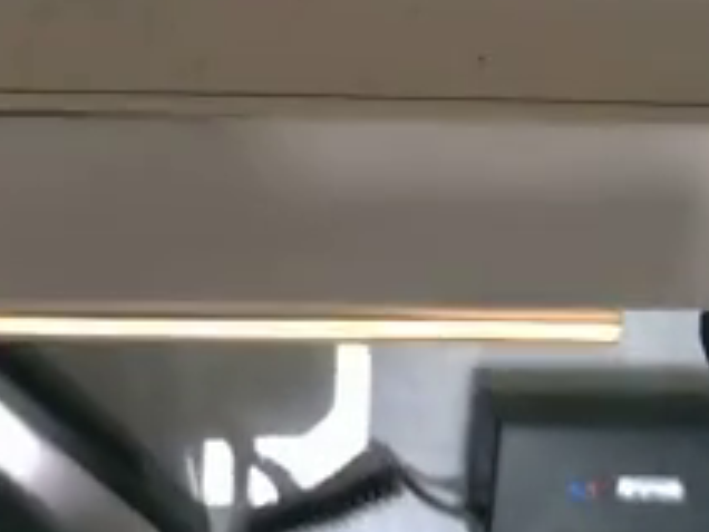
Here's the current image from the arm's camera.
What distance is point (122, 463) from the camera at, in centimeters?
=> Close to 45 cm.
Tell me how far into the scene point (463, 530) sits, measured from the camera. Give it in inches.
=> Depth: 29 in.
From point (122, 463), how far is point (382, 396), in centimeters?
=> Somewhere around 28 cm.
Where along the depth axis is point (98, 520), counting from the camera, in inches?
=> It's 17 in away.
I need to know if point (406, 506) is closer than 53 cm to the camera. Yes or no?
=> No.
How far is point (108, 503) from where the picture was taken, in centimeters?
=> Roughly 45 cm from the viewpoint.
